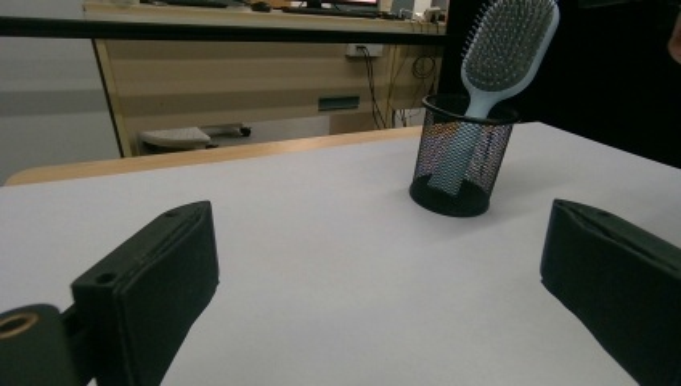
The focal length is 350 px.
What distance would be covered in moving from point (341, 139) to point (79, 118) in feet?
3.507

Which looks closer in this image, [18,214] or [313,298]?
[313,298]

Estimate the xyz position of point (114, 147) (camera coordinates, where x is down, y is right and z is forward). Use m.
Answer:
(-0.165, -0.815, 1.247)

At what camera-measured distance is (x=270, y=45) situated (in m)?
1.352

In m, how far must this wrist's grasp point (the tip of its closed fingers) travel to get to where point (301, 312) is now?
0.131

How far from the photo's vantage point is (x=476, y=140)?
0.300 meters

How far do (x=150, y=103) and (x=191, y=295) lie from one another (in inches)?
55.16

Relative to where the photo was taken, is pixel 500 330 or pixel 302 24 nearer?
pixel 500 330

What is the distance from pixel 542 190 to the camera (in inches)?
15.87

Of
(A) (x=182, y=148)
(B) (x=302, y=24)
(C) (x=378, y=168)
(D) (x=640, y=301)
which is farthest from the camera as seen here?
(A) (x=182, y=148)

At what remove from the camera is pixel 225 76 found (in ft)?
4.393

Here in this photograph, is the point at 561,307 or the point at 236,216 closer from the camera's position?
the point at 561,307

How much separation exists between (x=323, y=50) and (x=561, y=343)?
143.2cm

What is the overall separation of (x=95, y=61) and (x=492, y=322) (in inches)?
53.06

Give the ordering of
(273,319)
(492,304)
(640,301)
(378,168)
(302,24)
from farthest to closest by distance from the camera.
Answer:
(302,24) > (378,168) > (492,304) > (273,319) > (640,301)

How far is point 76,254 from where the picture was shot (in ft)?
0.825

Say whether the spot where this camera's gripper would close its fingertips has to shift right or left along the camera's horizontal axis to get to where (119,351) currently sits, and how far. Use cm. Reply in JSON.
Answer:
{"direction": "left", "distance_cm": 4.7}

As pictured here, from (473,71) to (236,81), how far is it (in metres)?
1.205

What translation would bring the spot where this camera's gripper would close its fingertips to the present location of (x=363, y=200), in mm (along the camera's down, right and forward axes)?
(0, 13, 241)

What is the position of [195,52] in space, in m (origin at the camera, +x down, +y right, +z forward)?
(-0.504, -0.523, 1.242)

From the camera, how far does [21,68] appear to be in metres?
1.030

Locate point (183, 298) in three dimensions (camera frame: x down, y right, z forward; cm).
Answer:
(2.3, -3.4, 7.5)

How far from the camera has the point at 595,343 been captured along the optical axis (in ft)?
0.701

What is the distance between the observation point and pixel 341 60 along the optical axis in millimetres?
1508

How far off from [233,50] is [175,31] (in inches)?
15.02

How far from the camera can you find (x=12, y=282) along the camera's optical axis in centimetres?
22.5

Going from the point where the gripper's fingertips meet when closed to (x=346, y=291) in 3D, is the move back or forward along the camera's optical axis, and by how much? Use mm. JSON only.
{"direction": "forward", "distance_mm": 126}
